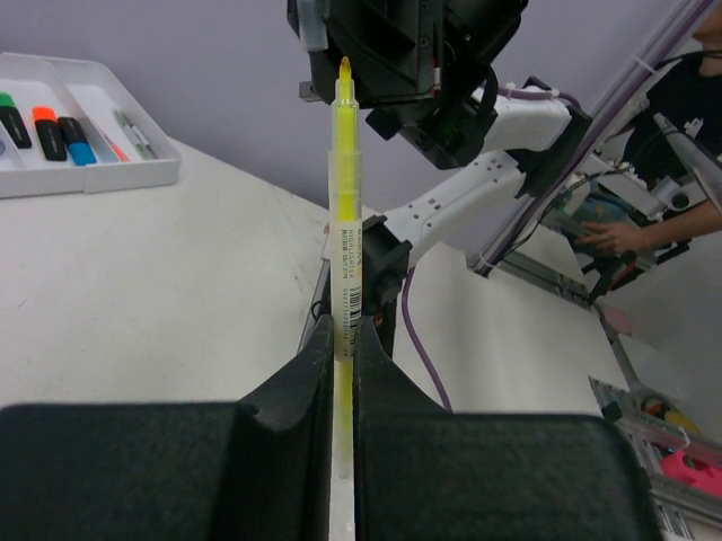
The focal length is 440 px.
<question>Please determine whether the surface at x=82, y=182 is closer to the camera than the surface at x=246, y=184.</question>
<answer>yes</answer>
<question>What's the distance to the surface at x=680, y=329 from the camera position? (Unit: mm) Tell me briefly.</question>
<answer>2358 millimeters or so.</answer>
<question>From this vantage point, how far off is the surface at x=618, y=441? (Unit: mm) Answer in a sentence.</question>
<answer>It's roughly 33 millimeters from the lens.</answer>
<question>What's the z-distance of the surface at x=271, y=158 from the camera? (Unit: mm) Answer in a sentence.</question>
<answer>I'd estimate 782 millimeters.</answer>
